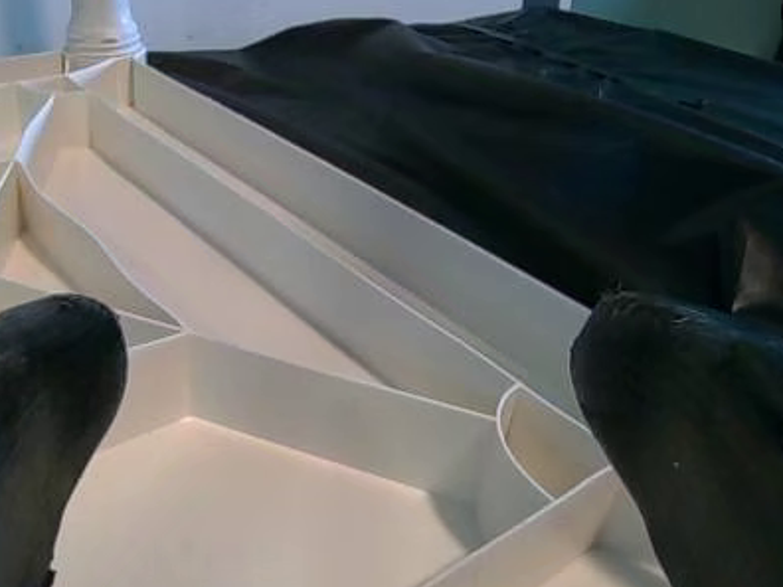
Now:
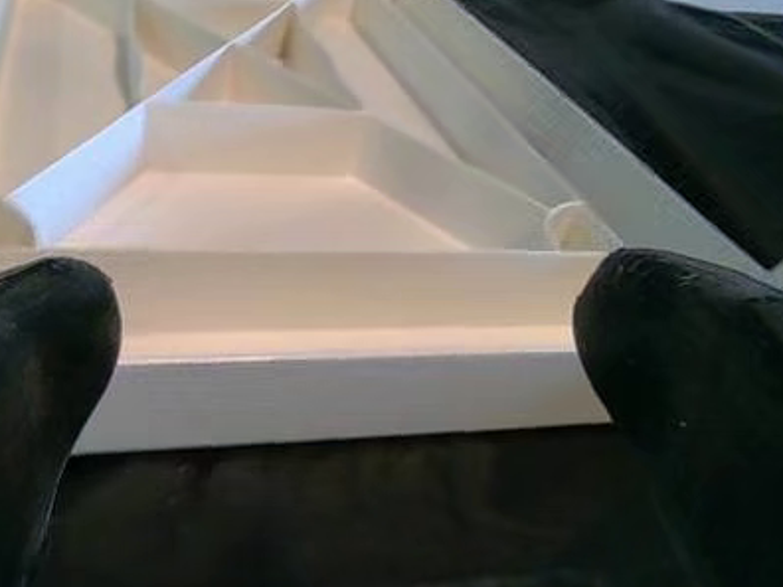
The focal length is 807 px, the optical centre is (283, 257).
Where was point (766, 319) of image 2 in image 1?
on the gripper
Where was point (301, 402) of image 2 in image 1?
out of view
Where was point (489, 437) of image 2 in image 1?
out of view
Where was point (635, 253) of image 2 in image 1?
on the gripper
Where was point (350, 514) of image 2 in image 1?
out of view
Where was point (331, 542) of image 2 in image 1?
out of view
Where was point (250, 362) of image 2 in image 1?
out of view
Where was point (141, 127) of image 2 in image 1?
out of view
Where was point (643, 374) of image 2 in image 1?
on the gripper
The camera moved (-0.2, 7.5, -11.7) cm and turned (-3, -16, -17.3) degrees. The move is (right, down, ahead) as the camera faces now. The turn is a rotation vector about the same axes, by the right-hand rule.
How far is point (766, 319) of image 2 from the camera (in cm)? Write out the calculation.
Match in image 1: it moves with the camera, so can't triangulate
Estimated depth ≈ 7.2 cm
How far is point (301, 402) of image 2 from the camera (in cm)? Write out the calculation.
Match in image 1: out of view, so can't triangulate
Estimated depth ≈ 22.9 cm
